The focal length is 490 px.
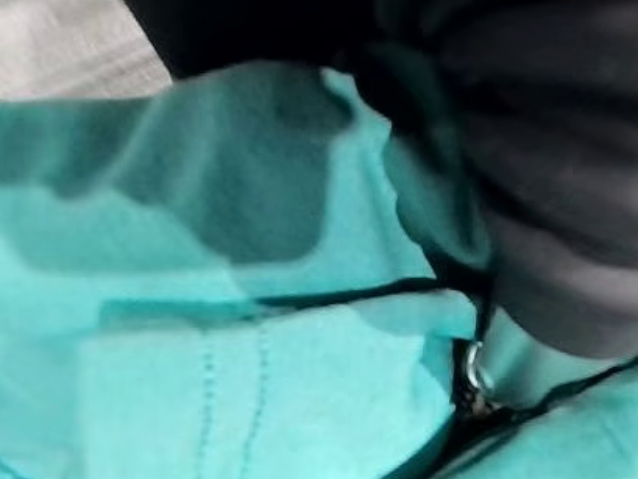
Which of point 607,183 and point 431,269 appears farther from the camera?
point 431,269

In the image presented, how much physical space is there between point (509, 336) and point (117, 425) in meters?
0.06

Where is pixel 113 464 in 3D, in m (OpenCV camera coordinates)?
(-0.029, 0.032, 0.072)

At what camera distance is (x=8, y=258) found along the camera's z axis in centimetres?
8.8

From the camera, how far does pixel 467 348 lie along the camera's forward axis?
0.08 m

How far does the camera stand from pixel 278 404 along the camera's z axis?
73mm

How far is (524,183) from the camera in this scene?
0.206 feet

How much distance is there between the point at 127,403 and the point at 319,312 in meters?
0.03

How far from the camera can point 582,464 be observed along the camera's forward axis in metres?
0.07

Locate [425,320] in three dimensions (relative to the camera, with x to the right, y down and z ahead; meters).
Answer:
(0.017, 0.013, 0.076)

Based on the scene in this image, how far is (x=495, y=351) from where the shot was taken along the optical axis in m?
0.08

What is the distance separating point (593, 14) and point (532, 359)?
50 mm

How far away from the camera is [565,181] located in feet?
0.19

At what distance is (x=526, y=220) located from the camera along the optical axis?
0.219 ft

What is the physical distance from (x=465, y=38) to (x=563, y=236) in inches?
1.16

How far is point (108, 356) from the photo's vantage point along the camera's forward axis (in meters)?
0.07

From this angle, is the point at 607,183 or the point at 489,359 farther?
the point at 489,359

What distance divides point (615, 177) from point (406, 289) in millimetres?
35

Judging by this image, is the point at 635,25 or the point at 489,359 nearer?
the point at 635,25

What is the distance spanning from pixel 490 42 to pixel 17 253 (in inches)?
3.17

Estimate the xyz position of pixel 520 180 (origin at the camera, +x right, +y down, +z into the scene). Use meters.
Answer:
(0.027, -0.008, 0.063)
